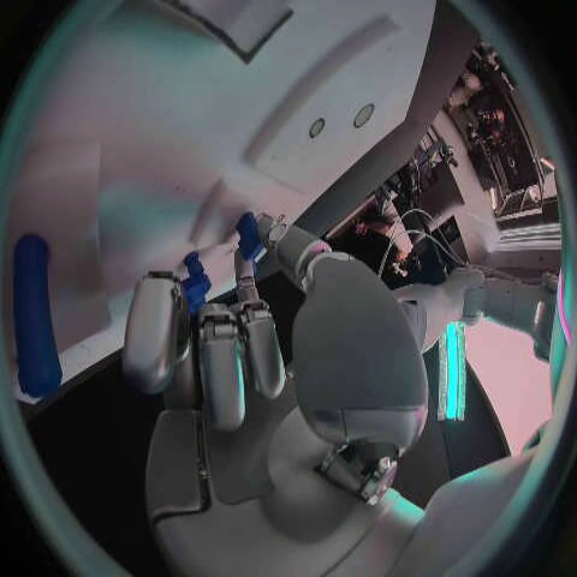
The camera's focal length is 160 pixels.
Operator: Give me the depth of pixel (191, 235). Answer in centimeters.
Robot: 10.9
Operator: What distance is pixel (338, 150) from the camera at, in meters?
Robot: 0.130
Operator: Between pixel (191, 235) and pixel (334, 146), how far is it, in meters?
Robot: 0.134
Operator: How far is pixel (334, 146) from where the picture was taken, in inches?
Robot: 4.7
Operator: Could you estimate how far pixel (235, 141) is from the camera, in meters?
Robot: 0.071
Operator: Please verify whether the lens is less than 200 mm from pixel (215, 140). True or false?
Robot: true
